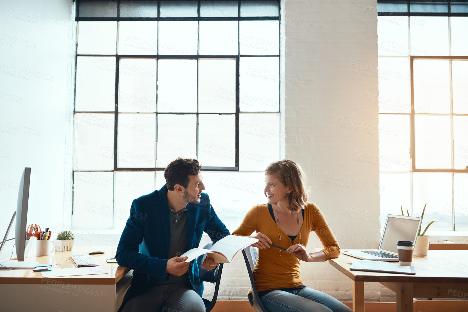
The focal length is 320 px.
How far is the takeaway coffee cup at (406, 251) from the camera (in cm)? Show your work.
Edges: (405, 240), (405, 265)
Real span parallel to the image plane: about 14.6 cm
Span in pixels = 265 - 240 = 25 px
Distance = focal length * real span / span in pixels = 320 * 14.6 / 25 = 186.9 cm
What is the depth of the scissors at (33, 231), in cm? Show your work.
Edges: (37, 224), (37, 239)
Real span parallel to the image plane: about 10.6 cm
Span in pixels = 239 - 224 = 15 px
Distance = focal length * real span / span in pixels = 320 * 10.6 / 15 = 226.1 cm
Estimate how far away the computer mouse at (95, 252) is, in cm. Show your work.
Edges: (87, 253), (104, 252)
Real span parallel to the image plane: about 11.6 cm
Span in pixels = sqrt((104 - 87)^2 + (253 - 252)^2) = 17 px
Distance = focal length * real span / span in pixels = 320 * 11.6 / 17 = 218.4 cm
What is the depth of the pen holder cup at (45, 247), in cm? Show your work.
Edges: (35, 247), (54, 247)
Real span parallel to the image plane: about 12.6 cm
Span in pixels = 54 - 35 = 19 px
Distance = focal length * real span / span in pixels = 320 * 12.6 / 19 = 212.2 cm
